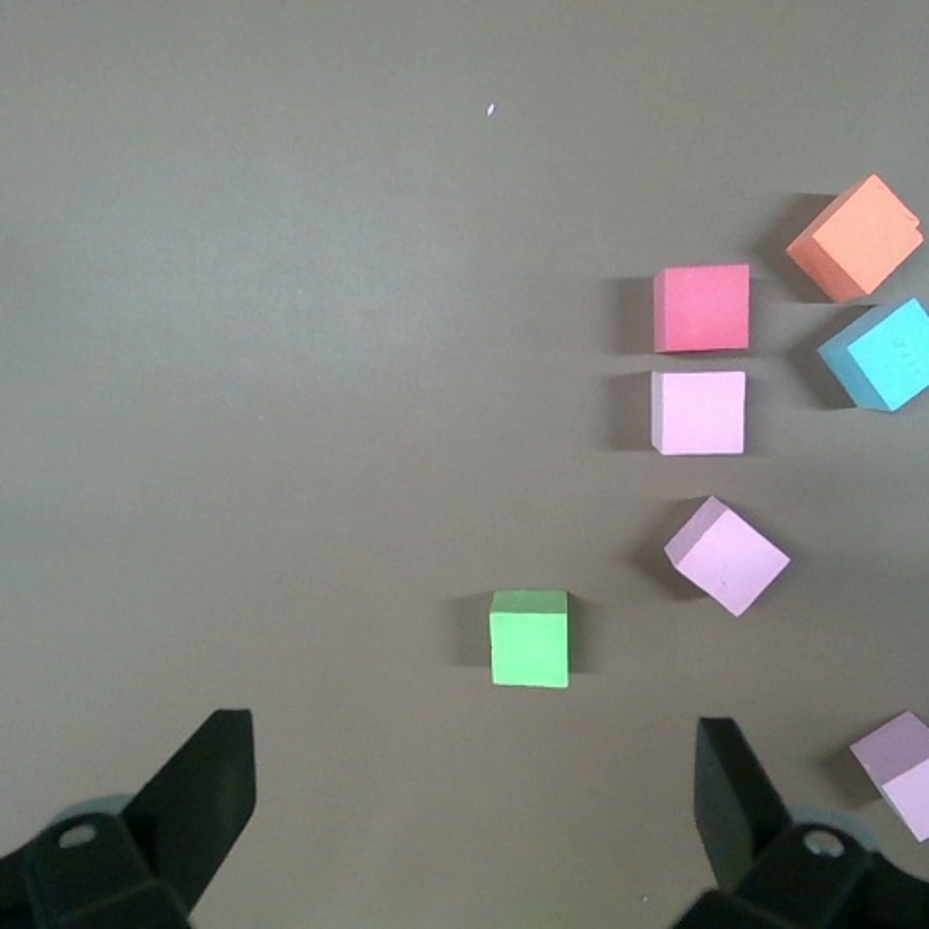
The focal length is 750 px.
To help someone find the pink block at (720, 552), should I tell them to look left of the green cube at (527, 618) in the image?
no
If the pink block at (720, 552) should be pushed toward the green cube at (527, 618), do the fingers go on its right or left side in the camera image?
right
